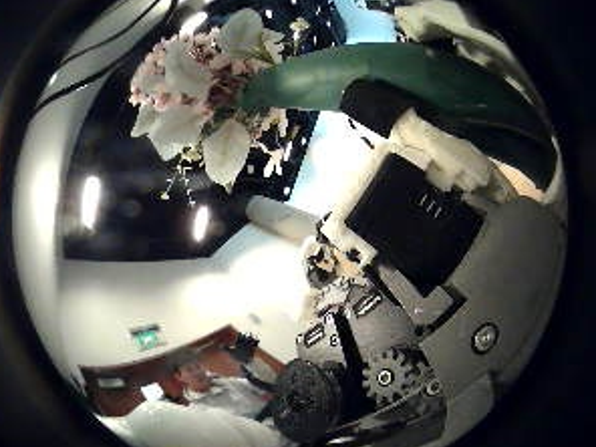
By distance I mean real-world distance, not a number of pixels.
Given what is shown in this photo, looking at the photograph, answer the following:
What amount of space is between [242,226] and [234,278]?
4.272ft

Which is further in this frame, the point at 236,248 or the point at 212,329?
the point at 236,248

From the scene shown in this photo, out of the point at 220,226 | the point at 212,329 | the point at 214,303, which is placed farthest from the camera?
the point at 220,226

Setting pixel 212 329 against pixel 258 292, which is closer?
pixel 212 329

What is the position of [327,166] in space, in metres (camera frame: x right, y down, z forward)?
(0.900, -1.733, 4.394)

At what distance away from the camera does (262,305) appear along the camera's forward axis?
2017 mm

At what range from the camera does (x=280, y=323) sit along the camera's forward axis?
182.1cm

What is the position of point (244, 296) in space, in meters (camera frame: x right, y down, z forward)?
(-0.782, 1.107, 2.064)

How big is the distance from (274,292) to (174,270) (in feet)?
5.22

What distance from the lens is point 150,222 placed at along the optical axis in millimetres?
1595

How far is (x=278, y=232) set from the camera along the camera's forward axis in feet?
9.45

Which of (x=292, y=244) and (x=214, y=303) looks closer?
(x=214, y=303)

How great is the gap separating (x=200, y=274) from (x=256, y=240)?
1.24 m

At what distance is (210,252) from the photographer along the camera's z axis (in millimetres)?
2704

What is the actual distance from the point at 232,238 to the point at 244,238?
273 mm

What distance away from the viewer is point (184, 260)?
2.13m

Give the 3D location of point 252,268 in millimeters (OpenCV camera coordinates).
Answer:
(-778, 793, 2515)

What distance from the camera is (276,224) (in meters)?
2.85

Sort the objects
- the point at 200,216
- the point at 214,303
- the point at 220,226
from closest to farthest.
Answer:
the point at 214,303
the point at 200,216
the point at 220,226

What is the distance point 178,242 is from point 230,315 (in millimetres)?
1474

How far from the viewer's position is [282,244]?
287.8cm

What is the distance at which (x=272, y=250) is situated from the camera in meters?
2.77

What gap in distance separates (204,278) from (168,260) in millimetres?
696
